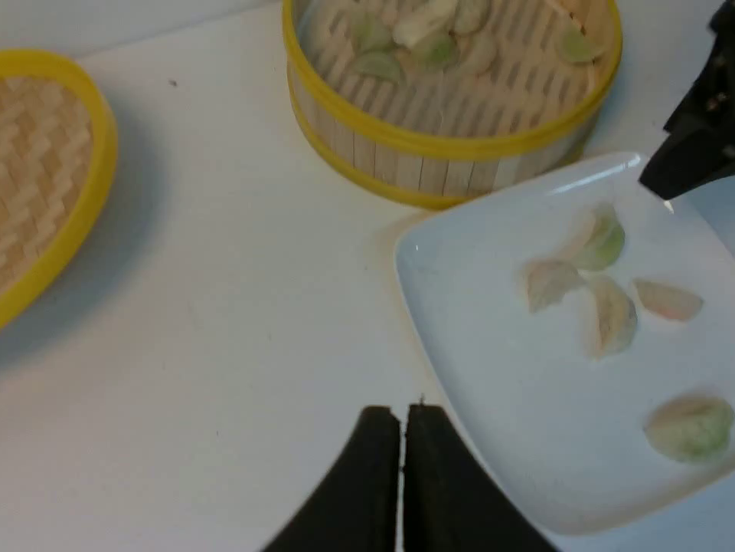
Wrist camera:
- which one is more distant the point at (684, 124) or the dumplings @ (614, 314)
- The dumplings @ (614, 314)
